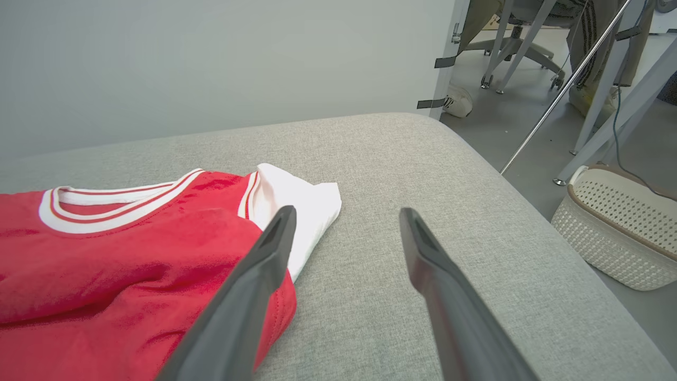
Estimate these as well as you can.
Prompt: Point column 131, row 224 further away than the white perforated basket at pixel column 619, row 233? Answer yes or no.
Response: no

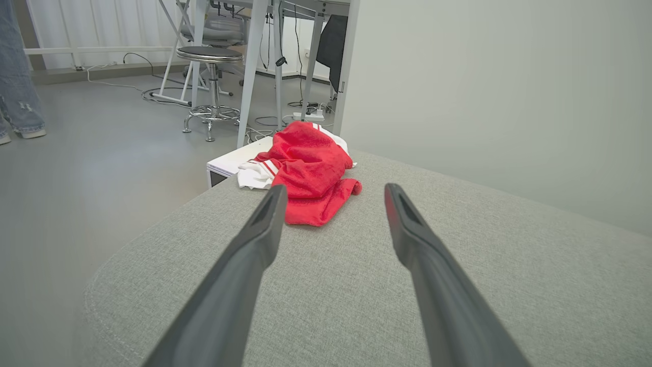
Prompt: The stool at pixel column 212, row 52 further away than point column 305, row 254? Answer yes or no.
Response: yes

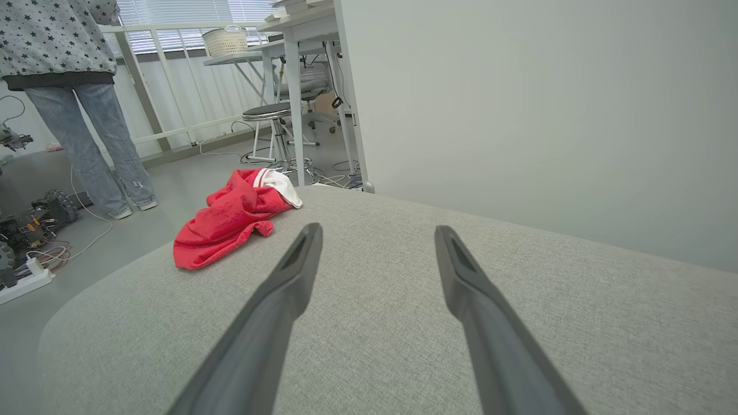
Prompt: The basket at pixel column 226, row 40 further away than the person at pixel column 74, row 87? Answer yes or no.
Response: yes

